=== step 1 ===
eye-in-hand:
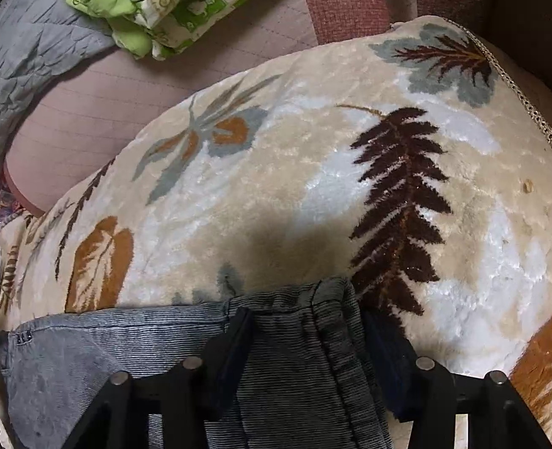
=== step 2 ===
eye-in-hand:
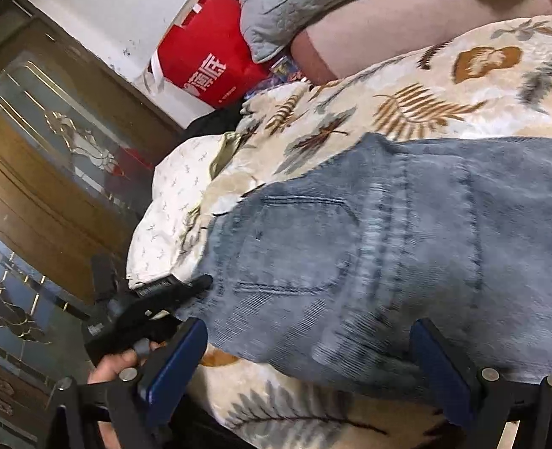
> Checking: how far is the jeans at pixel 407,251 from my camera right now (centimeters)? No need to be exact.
16cm.
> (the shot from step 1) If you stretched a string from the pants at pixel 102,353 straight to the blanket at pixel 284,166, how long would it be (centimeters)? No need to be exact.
20cm.
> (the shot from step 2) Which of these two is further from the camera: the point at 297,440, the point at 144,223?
The point at 144,223.
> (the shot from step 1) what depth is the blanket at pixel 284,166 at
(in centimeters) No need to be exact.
17cm.
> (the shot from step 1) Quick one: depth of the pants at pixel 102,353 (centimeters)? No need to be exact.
16cm.
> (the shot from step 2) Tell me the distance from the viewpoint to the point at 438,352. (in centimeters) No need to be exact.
7cm.
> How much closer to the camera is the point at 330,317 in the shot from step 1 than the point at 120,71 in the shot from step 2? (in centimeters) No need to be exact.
89cm.
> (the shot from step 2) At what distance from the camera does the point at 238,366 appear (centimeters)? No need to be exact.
22cm.
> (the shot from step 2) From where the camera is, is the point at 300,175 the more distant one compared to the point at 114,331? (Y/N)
Y.
